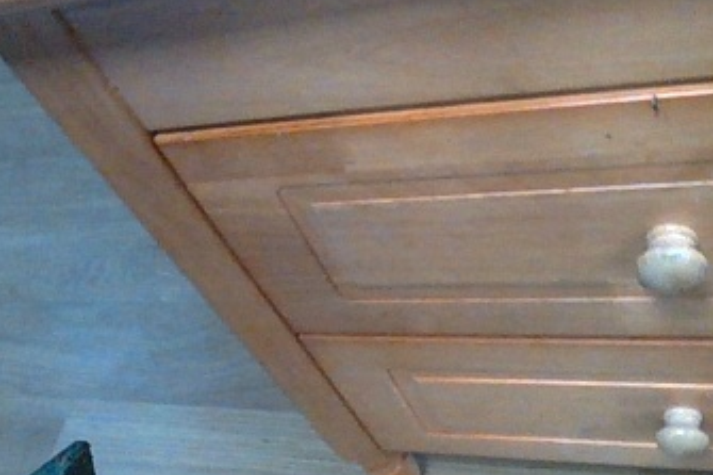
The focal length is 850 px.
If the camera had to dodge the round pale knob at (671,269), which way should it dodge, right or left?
left

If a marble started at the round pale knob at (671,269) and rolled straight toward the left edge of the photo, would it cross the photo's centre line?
yes

